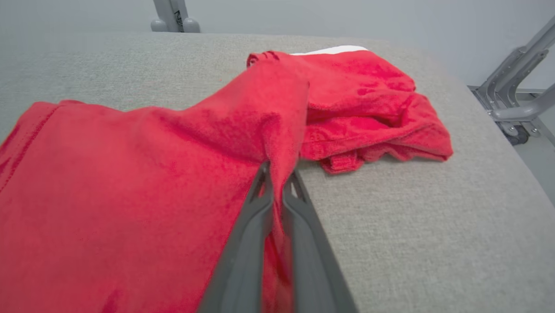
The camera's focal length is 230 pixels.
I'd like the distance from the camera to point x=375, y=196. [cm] 17.4 cm
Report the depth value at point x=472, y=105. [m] 0.255 m
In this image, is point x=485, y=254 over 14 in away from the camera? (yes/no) No
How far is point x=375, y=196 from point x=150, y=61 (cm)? 27.3 cm
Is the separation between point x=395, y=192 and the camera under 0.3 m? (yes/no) Yes
